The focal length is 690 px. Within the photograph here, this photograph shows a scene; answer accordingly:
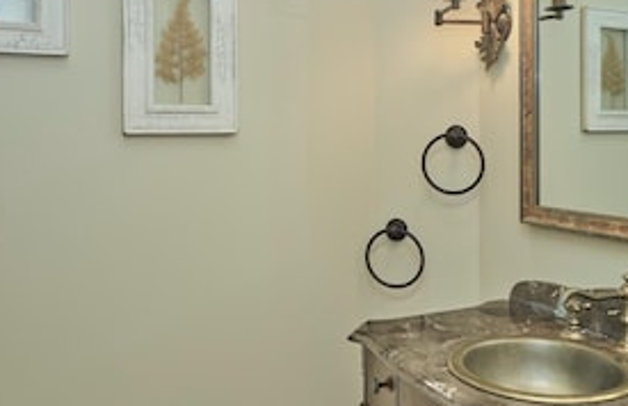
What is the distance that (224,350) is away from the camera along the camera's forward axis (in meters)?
1.91

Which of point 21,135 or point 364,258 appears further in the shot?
point 364,258

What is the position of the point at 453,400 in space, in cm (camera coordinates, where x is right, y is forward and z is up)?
(25, 120, -35)

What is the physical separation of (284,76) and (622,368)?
3.82ft

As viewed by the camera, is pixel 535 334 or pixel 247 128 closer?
pixel 535 334

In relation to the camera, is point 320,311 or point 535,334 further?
point 320,311

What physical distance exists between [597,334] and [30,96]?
1451 mm

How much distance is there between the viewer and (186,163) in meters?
1.85

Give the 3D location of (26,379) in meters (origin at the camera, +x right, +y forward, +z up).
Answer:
(-0.68, 1.71, -0.43)

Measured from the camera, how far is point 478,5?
2.01 m

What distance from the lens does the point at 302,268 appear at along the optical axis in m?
1.99

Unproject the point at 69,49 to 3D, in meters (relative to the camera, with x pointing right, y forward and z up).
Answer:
(-0.58, 1.72, 0.37)

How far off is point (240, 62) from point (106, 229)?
57 centimetres

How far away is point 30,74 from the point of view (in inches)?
66.6

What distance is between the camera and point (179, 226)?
6.07 feet

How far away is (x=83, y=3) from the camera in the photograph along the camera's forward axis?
1737 mm

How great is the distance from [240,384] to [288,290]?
291 mm

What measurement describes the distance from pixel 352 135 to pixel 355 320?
1.81 feet

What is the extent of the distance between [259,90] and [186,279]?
1.82ft

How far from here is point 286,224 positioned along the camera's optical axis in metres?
1.97

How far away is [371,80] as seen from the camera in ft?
6.76
